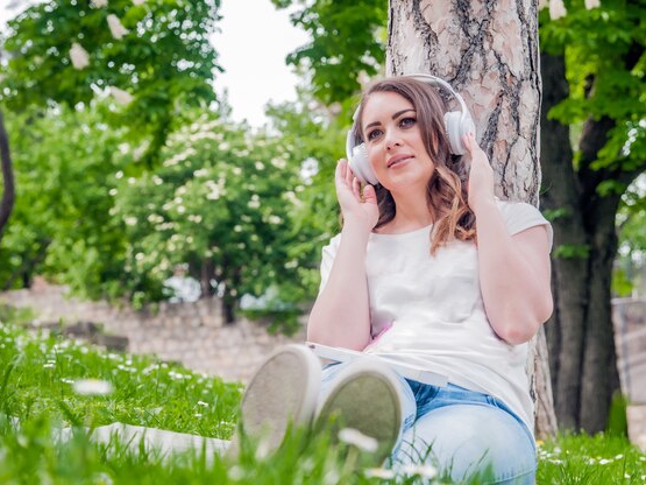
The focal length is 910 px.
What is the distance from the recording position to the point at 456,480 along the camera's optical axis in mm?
2248

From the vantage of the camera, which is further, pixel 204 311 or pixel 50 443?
pixel 204 311

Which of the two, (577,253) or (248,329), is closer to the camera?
(577,253)

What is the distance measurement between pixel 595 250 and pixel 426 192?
727 cm

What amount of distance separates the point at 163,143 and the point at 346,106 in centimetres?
247

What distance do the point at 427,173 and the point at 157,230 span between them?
1729cm

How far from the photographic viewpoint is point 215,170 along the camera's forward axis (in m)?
19.8

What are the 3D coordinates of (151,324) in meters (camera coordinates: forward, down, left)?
(21.27, 1.93, 4.02)

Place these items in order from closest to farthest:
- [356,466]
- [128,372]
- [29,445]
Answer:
[29,445] < [356,466] < [128,372]

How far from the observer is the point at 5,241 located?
74.1ft

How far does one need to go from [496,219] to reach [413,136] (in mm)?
447

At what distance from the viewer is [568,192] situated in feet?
31.8

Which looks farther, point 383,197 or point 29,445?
point 383,197

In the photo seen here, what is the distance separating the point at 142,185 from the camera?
2011 cm

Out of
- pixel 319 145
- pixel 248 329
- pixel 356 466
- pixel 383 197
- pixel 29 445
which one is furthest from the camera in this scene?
pixel 248 329

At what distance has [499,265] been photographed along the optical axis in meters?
2.71

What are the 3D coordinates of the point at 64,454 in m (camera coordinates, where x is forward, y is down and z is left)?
(1.80, 0.42, 0.51)

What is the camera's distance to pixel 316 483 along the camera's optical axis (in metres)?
1.71

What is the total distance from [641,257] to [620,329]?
10.2 meters

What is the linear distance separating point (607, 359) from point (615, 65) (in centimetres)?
318

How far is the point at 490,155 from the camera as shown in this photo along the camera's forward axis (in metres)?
3.50

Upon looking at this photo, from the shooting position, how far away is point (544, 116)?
957 cm

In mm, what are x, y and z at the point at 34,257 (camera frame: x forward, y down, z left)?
(24339, 391, 7762)
